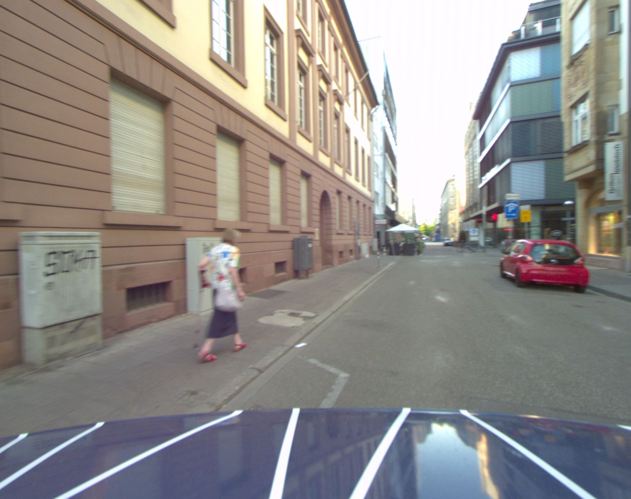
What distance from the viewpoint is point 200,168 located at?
665 cm

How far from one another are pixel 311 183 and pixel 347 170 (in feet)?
23.3

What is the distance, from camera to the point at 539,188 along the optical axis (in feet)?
89.0

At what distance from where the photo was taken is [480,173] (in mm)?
42573

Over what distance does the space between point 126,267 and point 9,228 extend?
164 centimetres

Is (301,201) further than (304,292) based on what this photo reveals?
Yes

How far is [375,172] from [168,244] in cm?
2809

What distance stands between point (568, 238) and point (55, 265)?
111 ft

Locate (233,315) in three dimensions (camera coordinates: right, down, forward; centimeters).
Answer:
(-105, 81, 402)

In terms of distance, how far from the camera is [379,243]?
1397 inches

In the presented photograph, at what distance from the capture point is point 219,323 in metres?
3.87

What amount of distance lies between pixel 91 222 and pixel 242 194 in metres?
4.34

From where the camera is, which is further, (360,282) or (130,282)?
(360,282)

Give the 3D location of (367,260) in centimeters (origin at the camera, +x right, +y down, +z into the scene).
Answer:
(336, 75, 2202)

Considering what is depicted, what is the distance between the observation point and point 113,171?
495 centimetres

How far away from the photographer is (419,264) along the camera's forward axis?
19689 millimetres

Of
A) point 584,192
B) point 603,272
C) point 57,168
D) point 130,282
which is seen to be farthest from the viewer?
point 584,192

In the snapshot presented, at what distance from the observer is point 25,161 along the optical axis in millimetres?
3612

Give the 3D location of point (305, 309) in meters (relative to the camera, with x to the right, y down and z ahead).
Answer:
(-0.27, 1.39, 7.67)

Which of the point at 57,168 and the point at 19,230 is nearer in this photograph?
the point at 19,230

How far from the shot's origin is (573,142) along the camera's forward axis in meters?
15.5

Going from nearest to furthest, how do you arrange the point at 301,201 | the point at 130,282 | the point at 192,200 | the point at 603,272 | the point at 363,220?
the point at 130,282 < the point at 192,200 < the point at 301,201 < the point at 603,272 < the point at 363,220

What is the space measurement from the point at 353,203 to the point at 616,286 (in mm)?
13573
